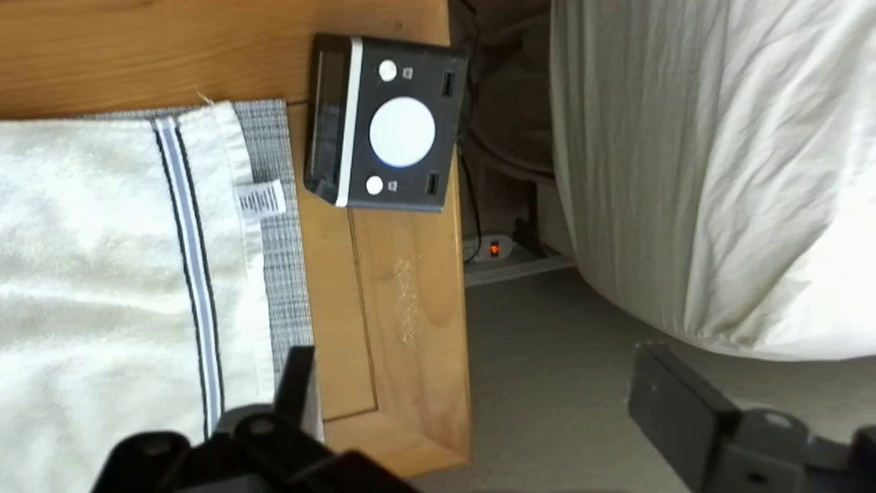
Q: How wide does the large round white button measure?
A: Approx. 3.9 centimeters
